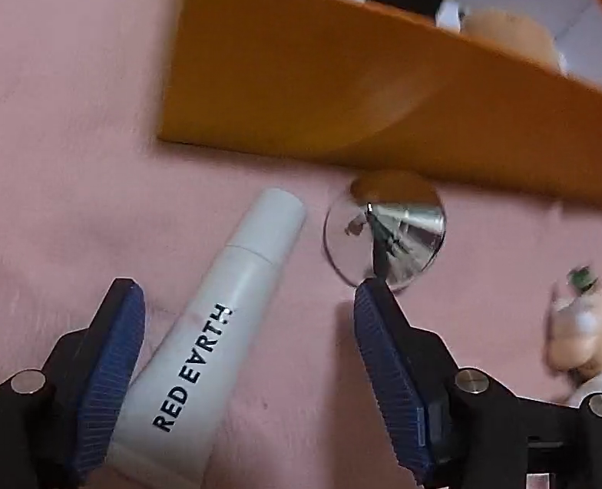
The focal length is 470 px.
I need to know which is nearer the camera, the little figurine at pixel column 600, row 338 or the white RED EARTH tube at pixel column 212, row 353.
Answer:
The white RED EARTH tube
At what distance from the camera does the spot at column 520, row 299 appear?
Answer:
15.7 cm
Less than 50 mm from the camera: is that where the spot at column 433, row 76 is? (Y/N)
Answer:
N
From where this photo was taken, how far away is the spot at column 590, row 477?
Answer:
5.9 cm
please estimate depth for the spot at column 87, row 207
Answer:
11.8 cm
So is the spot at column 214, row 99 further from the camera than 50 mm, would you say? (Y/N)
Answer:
Y
